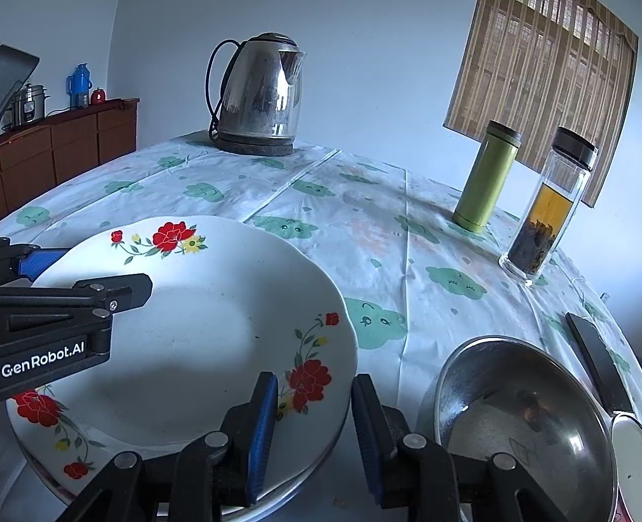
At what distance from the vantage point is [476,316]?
0.26m

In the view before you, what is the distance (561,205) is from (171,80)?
229.1 cm

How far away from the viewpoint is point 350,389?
11.0cm

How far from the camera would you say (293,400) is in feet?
0.40

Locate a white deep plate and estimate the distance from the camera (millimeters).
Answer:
[190, 349], 148 millimeters

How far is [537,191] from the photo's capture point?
0.32 meters

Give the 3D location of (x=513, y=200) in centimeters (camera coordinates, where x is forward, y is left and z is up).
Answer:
(158.4, -116.8, 40.8)

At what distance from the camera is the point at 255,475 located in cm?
6.4

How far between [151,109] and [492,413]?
250.4cm

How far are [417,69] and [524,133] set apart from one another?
0.72m

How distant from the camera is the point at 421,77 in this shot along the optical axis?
142.2cm

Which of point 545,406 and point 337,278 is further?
point 337,278

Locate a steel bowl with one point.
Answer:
(522, 408)

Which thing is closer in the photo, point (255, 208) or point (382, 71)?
point (255, 208)

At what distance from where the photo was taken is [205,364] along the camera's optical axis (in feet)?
0.47

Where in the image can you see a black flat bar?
(597, 359)

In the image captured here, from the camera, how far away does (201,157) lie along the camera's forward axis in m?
0.47

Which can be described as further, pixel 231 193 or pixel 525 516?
pixel 231 193

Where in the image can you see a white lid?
(637, 478)

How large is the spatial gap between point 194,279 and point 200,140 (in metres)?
0.51

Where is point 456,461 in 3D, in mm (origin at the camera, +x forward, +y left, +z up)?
(65, -39, -54)
